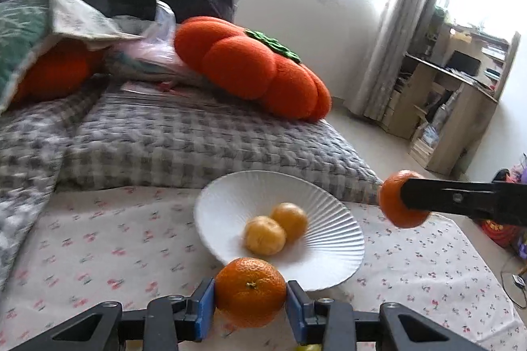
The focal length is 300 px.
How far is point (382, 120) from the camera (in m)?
2.26
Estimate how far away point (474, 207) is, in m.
0.12
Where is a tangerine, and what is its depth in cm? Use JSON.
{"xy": [249, 287], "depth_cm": 13.7}
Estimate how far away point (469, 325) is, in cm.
33.9
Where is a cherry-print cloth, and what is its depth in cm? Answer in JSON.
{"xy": [130, 245], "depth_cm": 32.9}
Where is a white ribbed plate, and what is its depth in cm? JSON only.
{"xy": [329, 254], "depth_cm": 35.7}
